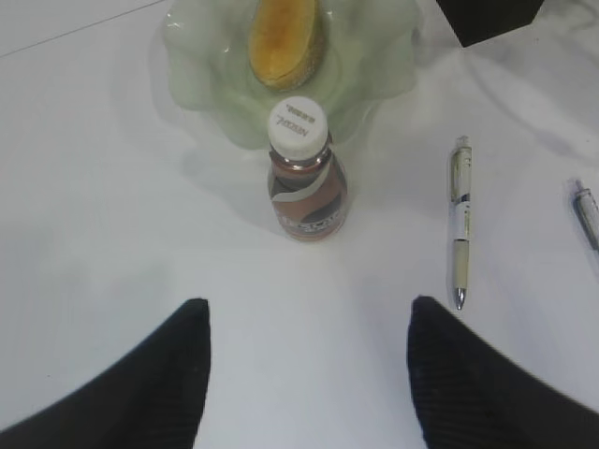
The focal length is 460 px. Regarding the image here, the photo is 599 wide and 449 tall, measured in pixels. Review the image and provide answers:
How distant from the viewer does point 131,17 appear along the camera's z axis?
475 mm

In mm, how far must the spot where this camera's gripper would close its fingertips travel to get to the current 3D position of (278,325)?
256

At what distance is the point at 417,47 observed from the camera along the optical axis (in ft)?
1.451

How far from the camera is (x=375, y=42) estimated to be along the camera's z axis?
1.386ft

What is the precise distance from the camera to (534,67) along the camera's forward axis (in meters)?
0.427

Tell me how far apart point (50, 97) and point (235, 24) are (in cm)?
19.3

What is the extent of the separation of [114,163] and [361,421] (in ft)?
0.998

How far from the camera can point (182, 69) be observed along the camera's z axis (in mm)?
398

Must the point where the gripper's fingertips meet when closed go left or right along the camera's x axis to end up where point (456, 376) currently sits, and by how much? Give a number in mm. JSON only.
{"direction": "right", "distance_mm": 27}

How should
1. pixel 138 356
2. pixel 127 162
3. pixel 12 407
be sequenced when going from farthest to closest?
pixel 127 162, pixel 12 407, pixel 138 356

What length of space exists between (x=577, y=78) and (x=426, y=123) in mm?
143

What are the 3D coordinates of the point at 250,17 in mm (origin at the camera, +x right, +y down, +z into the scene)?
(-49, -187, 451)

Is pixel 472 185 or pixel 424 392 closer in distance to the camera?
pixel 424 392

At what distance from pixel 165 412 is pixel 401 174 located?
34.3cm

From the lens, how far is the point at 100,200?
0.413m

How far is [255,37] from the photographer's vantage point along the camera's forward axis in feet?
1.259

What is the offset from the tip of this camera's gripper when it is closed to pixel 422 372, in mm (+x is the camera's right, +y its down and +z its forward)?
(26, 6, -13)

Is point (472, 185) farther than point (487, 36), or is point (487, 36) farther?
point (487, 36)

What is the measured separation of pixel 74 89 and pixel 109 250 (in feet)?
0.559

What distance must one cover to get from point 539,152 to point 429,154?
9.3 cm

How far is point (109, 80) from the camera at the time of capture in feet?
1.483

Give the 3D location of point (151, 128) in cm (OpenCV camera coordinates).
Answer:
(-14.0, -7.6, 43.3)

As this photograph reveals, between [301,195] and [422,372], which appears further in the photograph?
[301,195]

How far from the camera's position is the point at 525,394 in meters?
0.075

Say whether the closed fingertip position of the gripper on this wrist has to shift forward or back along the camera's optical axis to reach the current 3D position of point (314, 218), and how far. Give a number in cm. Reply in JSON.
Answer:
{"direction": "forward", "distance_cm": 19.9}

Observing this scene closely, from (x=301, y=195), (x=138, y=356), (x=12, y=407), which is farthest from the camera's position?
(x=12, y=407)

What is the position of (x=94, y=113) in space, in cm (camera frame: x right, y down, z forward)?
(-19.6, -9.1, 44.1)
